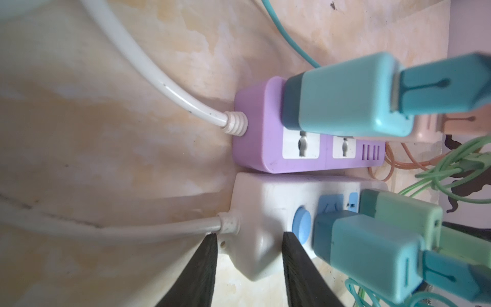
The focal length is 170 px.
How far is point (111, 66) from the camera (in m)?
0.075
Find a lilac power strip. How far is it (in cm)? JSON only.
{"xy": [258, 147], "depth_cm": 9.0}
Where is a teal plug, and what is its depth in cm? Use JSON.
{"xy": [447, 85], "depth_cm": 4.9}
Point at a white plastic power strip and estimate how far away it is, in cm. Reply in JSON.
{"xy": [268, 197], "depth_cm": 9.2}
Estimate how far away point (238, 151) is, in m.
0.104
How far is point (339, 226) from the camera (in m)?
0.102
